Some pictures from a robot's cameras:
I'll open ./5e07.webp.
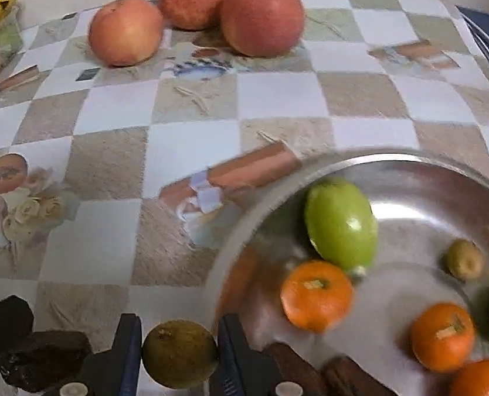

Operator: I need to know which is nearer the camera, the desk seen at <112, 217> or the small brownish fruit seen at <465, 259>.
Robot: small brownish fruit
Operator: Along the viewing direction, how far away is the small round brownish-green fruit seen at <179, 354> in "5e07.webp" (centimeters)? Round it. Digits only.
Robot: 11
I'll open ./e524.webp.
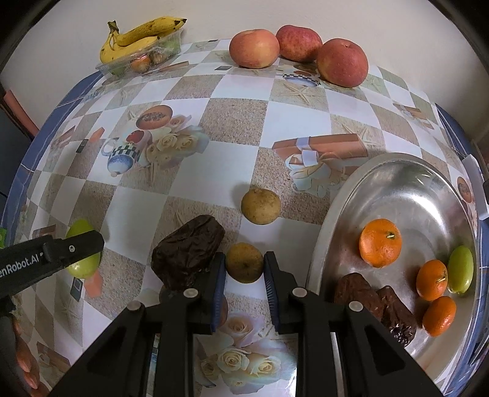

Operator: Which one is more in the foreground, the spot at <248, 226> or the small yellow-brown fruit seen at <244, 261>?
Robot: small yellow-brown fruit seen at <244, 261>
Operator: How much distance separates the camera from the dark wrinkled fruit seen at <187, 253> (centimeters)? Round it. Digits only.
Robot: 11
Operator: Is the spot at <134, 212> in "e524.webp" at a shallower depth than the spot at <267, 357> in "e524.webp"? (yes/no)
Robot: No.
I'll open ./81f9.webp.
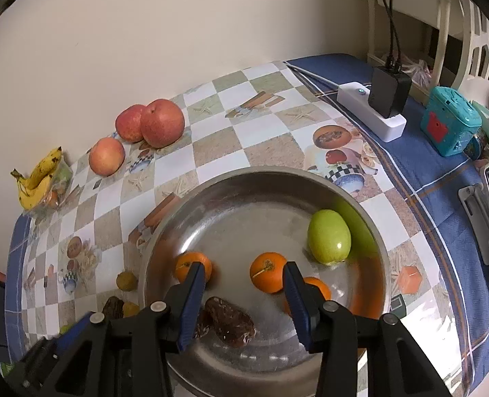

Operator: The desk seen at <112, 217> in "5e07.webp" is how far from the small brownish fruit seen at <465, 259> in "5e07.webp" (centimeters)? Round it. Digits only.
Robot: 22
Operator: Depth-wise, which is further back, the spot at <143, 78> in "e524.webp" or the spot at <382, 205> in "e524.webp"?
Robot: spot at <143, 78> in "e524.webp"
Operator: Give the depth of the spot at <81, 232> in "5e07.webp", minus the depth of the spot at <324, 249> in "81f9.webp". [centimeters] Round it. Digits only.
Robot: 6
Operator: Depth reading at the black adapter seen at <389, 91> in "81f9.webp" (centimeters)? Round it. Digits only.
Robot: 19
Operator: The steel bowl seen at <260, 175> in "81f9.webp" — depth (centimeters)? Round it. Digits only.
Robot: 21
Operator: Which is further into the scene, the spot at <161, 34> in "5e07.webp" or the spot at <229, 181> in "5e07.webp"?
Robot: spot at <161, 34> in "5e07.webp"
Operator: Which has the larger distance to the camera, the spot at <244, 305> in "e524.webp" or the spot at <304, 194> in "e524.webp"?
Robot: spot at <304, 194> in "e524.webp"
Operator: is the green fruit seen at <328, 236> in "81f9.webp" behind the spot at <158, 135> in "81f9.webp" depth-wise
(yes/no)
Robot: No.
